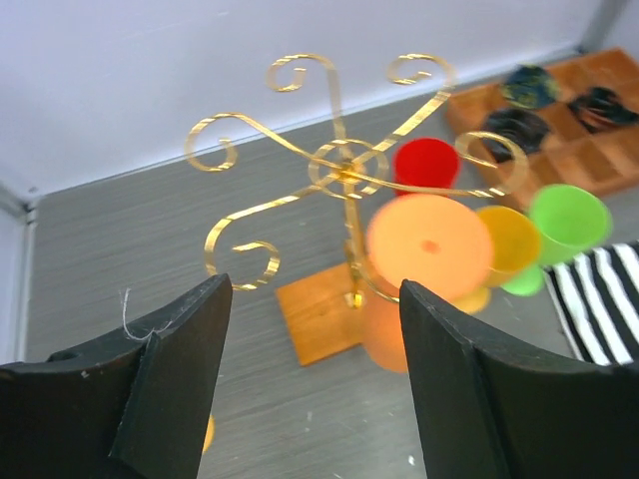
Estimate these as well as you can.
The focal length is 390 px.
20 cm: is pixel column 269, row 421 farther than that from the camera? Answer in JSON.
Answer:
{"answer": true}
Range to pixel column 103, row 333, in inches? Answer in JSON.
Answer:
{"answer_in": 23.5}
